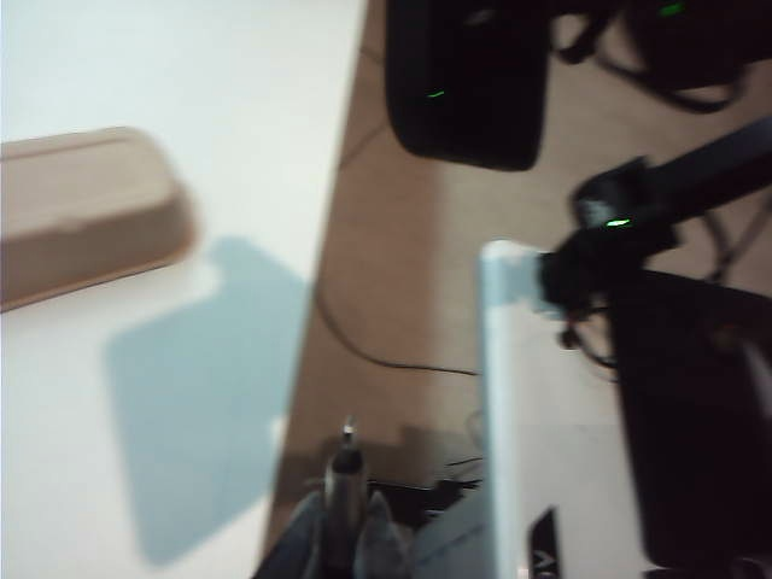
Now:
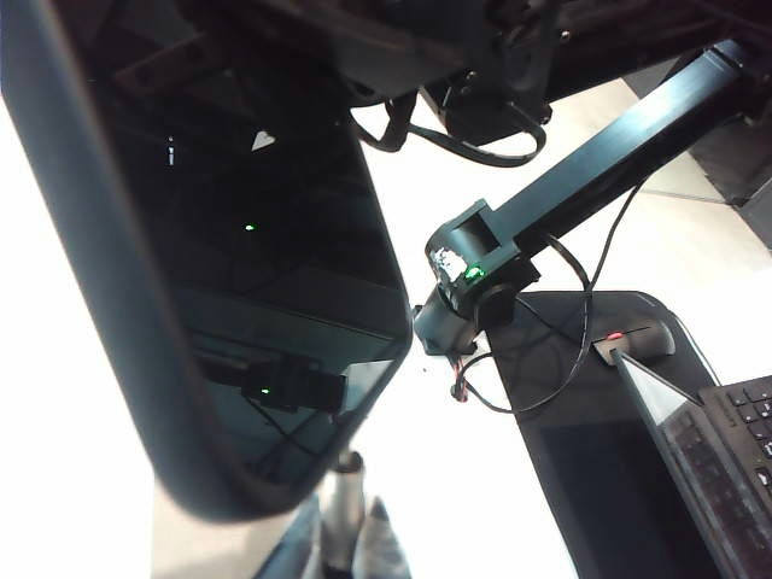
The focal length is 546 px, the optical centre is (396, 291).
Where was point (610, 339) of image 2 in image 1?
[728, 330]
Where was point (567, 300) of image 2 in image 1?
[690, 287]
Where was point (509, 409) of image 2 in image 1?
[613, 364]
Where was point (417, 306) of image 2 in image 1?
[547, 254]
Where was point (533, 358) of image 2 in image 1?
[645, 328]
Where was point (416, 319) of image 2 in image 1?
[543, 264]
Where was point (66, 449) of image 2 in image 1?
[241, 291]
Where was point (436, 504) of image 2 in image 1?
[527, 424]
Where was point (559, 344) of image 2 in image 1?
[675, 322]
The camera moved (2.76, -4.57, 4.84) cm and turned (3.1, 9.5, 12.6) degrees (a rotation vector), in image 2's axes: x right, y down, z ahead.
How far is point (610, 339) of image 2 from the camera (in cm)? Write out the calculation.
Same point in image 1: (728, 330)
Lens distortion: small
Without the rotation = (728, 330) rotated by (-3.1, -9.5, -12.6) degrees = (619, 297)
Shift in y = 297 - 339 = -42 px
Pixels from centre = 297 - 291 = 6 px
Depth = (focal length * move down - pixels from centre * move ahead) / shift = (546 * (-4.57) - 6 * 4.84) / (-42) = (-2495.22 - 29.04) / (-42) = -2524.26 / (-42) = 60.1 cm
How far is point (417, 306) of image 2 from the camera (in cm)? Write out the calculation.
Same point in image 1: (547, 254)
Lens distortion: small
Without the rotation = (547, 254) rotated by (-3.1, -9.5, -12.6) degrees = (445, 263)
Shift in y = 263 - 306 = -43 px
Pixels from centre = 263 - 291 = -28 px
Depth = (focal length * move down - pixels from centre * move ahead) / shift = (546 * (-4.57) - (-28) * 4.84) / (-43) = (-2495.22 - (-135.52)) / (-43) = -2359.7 / (-43) = 54.9 cm
